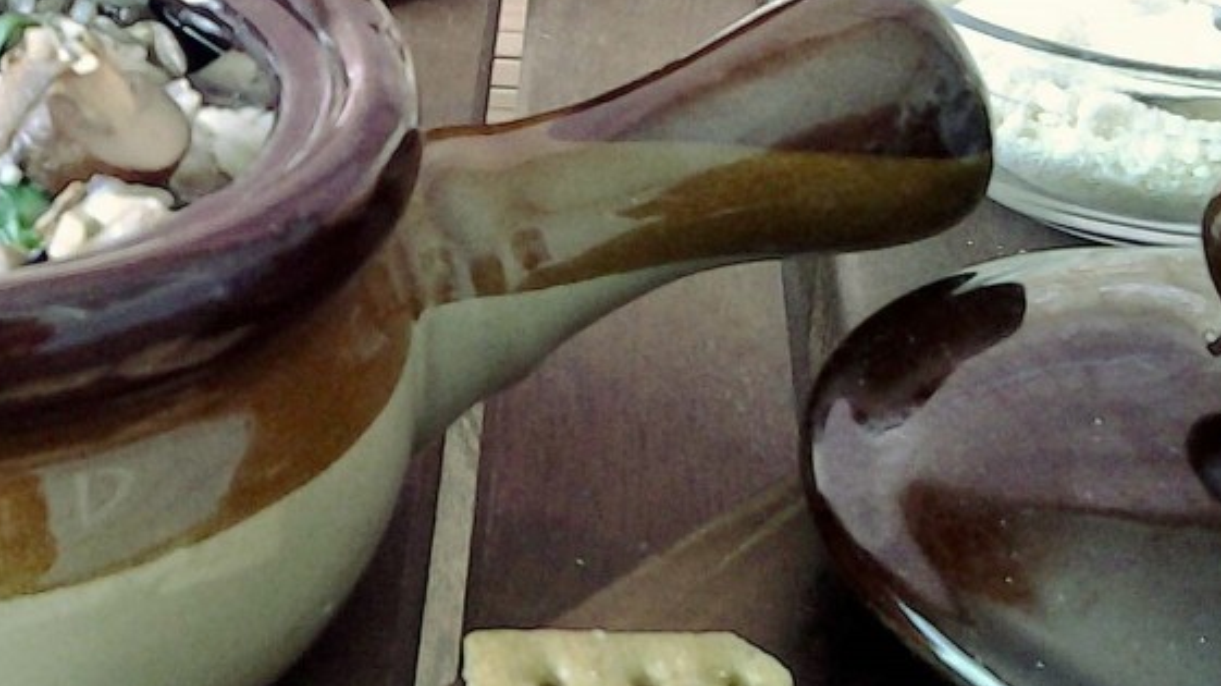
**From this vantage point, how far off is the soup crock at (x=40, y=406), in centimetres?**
28.8 cm

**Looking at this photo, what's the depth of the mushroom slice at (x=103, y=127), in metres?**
0.335 m

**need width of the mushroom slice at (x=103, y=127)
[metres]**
0.020 m

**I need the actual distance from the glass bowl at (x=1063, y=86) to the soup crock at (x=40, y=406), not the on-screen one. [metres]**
0.190 m

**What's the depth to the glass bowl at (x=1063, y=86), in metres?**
0.412 m

